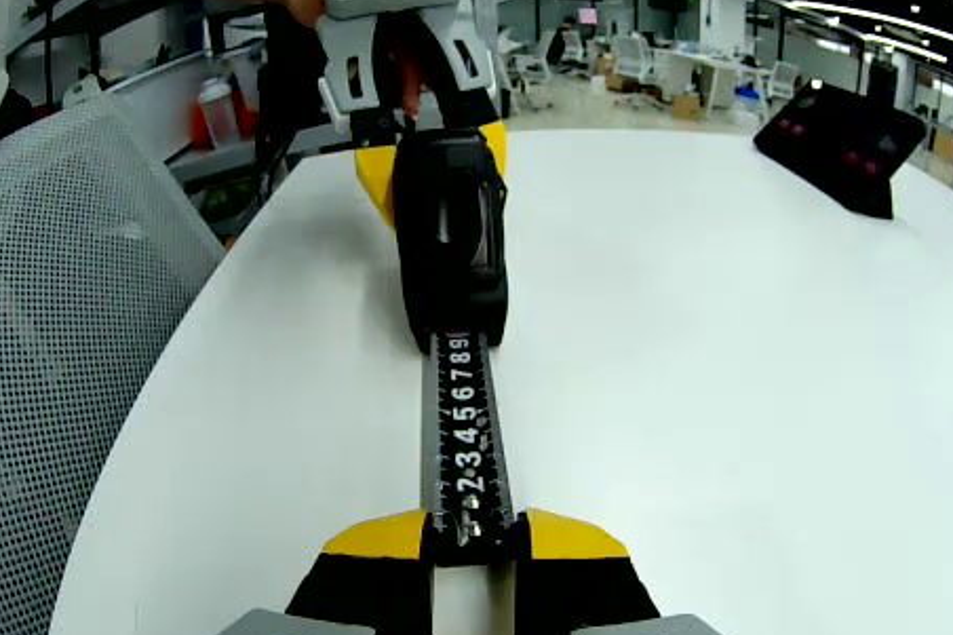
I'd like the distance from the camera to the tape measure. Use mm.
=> The depth is 114 millimeters.
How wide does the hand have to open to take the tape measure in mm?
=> Approximately 21 millimeters.
